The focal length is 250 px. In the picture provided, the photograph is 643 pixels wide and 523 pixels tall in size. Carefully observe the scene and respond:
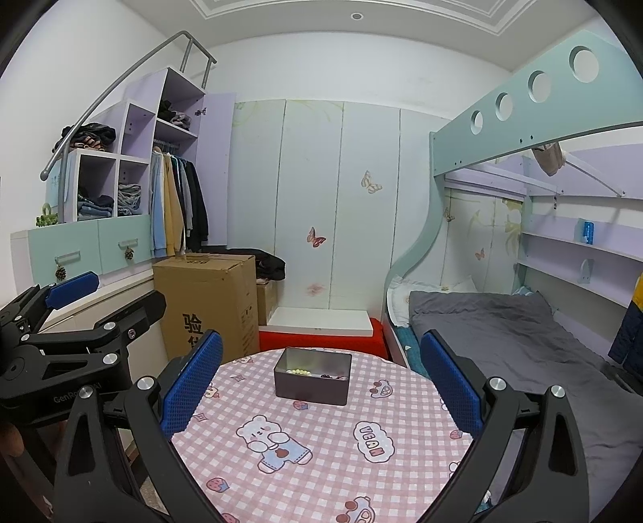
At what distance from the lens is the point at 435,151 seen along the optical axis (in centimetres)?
139.2

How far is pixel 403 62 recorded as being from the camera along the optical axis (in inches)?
53.32

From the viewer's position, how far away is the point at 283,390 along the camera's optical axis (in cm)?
43.4

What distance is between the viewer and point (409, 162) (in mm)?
1502

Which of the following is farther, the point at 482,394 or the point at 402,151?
the point at 402,151

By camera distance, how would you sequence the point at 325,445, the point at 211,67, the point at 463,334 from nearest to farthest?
the point at 325,445
the point at 463,334
the point at 211,67

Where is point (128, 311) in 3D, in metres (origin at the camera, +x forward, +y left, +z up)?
(0.104, 0.105, -0.027)

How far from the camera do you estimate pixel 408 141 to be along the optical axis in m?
1.474

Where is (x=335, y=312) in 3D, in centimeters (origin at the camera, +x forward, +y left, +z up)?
(167.0, -10.1, -34.3)

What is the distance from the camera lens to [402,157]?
1.499m

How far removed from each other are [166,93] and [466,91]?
2230mm

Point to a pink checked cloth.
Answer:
(322, 479)

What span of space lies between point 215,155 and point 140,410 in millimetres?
1758

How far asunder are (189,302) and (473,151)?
4.882ft

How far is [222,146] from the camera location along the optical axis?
4.851 feet

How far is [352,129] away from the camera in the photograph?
4.868ft

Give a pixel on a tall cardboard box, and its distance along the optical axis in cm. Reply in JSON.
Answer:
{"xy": [208, 298], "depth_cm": 98.2}

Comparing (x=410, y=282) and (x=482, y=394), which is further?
(x=410, y=282)

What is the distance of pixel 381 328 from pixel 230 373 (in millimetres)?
1280

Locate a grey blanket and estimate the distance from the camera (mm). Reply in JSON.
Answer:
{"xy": [502, 322], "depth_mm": 1102}

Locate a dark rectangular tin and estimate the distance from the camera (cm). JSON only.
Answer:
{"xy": [310, 389], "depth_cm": 42.2}
